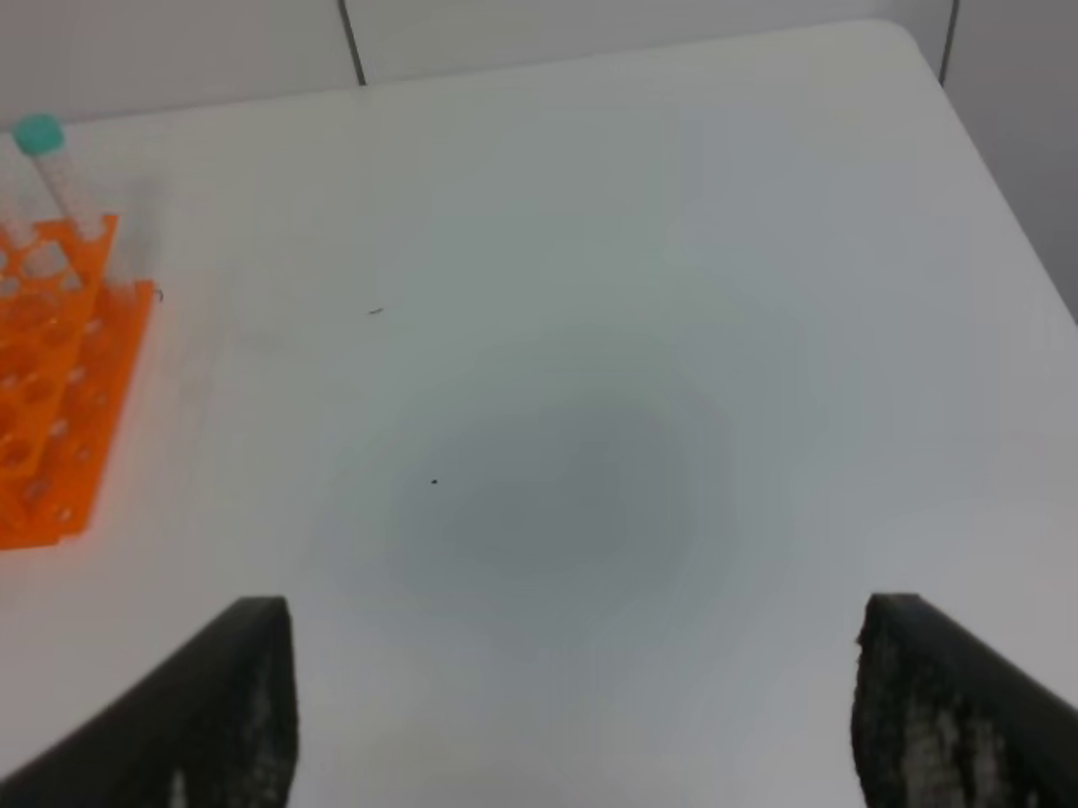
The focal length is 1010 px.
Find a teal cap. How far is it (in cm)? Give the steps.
Pixel: (39, 133)
Opposite edges: (31, 114), (45, 154)
Apparent span = sqrt((45 - 31)^2 + (154 - 114)^2) = 42 px
Physical span: about 2.0 cm
Depth = focal length * physical span / apparent span = 1010 * 2.0 / 42 = 48.1 cm
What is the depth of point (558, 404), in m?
0.481
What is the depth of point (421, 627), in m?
0.412
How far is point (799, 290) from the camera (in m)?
0.512
